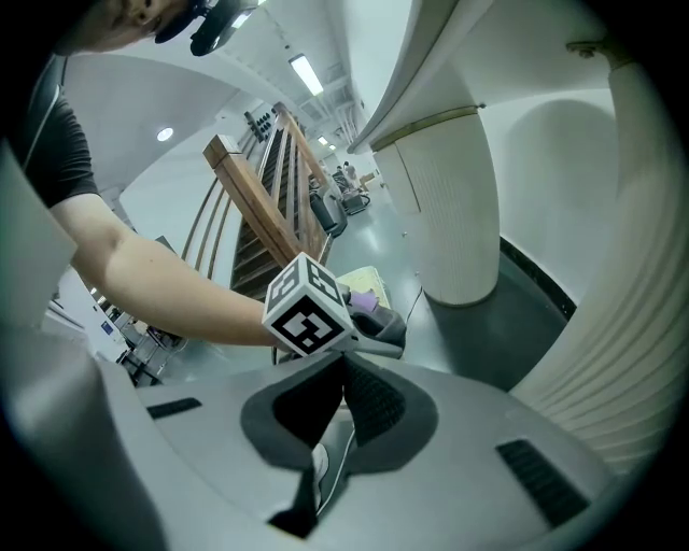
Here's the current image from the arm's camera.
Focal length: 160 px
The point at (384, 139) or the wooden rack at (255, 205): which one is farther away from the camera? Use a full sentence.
Seen from the camera, of the point at (384, 139) and the wooden rack at (255, 205) the further one is the wooden rack at (255, 205).

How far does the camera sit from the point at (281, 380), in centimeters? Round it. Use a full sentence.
The point at (281, 380) sits 7cm from the camera.

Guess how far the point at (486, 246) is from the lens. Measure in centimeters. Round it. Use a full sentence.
The camera sees the point at (486, 246) at a depth of 46cm.

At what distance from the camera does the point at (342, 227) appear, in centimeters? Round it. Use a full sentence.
Seen from the camera, the point at (342, 227) lies at a depth of 235cm.

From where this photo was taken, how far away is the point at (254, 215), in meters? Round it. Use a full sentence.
From the lens, the point at (254, 215) is about 0.88m away.

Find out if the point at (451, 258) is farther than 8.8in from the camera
Yep

